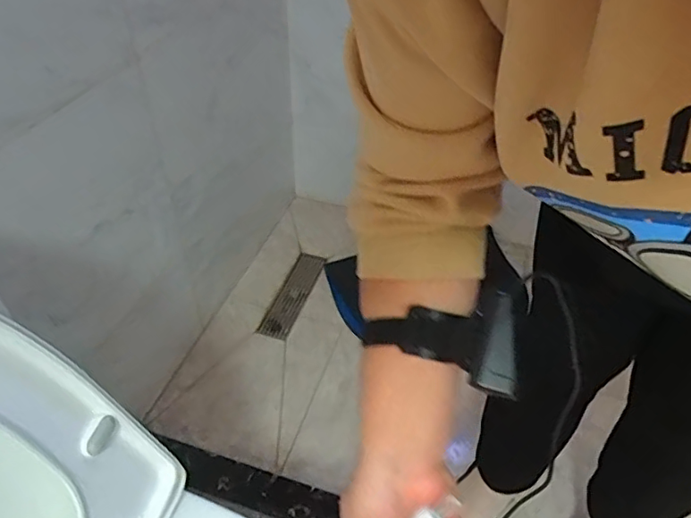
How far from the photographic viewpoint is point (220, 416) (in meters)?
1.12

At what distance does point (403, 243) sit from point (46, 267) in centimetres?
59.6

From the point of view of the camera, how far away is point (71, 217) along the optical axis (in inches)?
30.77

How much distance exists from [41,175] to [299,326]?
2.253 feet

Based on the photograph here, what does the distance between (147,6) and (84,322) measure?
510 mm

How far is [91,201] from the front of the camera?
81.0cm

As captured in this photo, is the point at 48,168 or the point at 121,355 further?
the point at 121,355

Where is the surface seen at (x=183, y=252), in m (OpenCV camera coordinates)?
(-0.330, -0.014, 1.110)

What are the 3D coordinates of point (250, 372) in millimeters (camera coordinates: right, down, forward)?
(-210, 252, 1214)

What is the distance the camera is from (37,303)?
0.76 metres

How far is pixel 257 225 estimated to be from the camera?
1.41 metres

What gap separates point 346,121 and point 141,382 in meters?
0.91

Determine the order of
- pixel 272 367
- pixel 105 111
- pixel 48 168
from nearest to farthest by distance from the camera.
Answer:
pixel 48 168
pixel 105 111
pixel 272 367

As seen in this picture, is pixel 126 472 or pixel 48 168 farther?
pixel 48 168

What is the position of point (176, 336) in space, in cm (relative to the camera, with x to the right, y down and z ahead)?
(-35.6, 16.3, 115.7)

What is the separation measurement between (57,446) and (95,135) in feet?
1.57

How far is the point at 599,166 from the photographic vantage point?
236 millimetres

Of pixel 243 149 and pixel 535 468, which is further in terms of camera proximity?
pixel 243 149

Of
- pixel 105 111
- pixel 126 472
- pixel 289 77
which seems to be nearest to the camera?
pixel 126 472

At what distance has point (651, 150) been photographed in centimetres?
22.3

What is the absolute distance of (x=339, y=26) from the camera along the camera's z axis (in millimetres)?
1479

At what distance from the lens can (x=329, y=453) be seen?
1038 millimetres

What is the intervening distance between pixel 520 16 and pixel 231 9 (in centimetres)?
100.6
